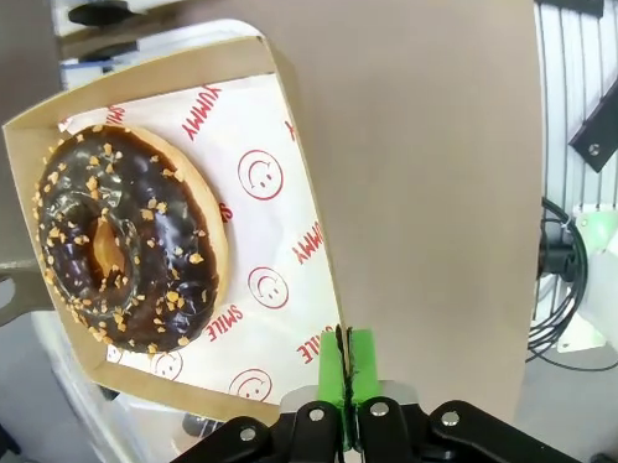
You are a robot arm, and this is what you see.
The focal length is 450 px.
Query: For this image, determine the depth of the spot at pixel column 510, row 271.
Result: 45.2 cm.
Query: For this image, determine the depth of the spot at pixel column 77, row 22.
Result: 34.5 cm.
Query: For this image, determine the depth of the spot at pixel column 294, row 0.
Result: 37.7 cm.
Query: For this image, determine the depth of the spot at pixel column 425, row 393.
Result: 52.1 cm.
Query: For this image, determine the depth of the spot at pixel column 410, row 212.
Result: 44.0 cm.
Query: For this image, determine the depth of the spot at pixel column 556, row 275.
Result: 56.5 cm.
